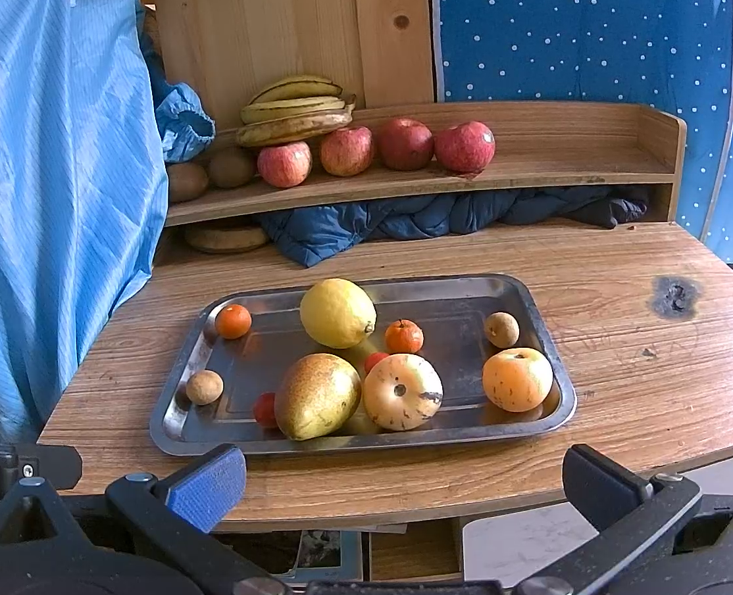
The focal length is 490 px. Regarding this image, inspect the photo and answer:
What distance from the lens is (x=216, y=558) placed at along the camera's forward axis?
0.061 m

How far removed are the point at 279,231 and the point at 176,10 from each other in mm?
338

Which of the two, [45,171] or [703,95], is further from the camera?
[703,95]

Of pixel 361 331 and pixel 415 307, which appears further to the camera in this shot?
pixel 415 307

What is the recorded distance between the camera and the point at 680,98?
0.542 meters

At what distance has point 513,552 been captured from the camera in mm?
298

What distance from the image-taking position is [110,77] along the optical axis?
0.494 m

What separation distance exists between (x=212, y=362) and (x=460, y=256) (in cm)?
28.0

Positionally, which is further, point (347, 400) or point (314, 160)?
point (314, 160)

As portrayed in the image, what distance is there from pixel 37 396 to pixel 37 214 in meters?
0.186

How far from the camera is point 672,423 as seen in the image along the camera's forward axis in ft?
0.948

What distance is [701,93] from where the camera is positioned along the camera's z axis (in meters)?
0.519

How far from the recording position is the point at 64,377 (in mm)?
398

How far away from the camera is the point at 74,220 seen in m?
0.404

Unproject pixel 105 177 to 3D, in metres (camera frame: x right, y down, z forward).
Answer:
(-0.297, -0.139, 0.492)

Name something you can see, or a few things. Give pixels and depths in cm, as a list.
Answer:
- wooden shelf (563, 167): 55.1 cm
- pale apple (402, 392): 30.5 cm
- orange fruit (517, 379): 30.3 cm
- blue garment (4, 173): 35.1 cm
- brown pear (318, 395): 29.9 cm
- steel tray (524, 301): 41.3 cm

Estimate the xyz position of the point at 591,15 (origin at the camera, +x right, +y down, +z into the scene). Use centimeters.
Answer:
(28.3, -37.5, 51.5)

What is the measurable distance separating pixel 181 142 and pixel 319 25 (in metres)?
0.225
